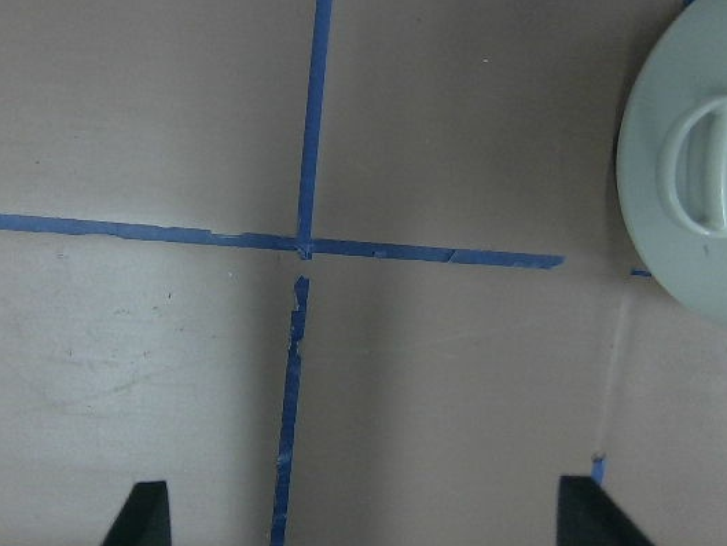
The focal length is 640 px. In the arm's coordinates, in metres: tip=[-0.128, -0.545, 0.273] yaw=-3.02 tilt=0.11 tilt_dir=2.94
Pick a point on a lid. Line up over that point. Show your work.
Lid: at (682, 135)
Spot straight below the gripper: (287, 290)
Offset right in the image ≈ 0.193 m
Offset up in the image ≈ 0.094 m
Image right, in the arm's axes = (cos(yaw), sin(yaw)) = (cos(-3.02), sin(-3.02)) = (-0.993, -0.121)
Image up, in the arm's axes = (-sin(yaw), cos(yaw)) = (0.121, -0.993)
Move = offset right * image right + offset up * image up = 0.193 * (-0.993, -0.121) + 0.094 * (0.121, -0.993) = (-0.180, -0.117) m
Target = tip + move = (-0.128, -0.545) + (-0.180, -0.117) = (-0.308, -0.662) m
Distance to move = sqrt((-0.180)^2 + (-0.117)^2) = 0.215 m
Already lined up (within 0.02 m)? 0.215 >= 0.02, so no
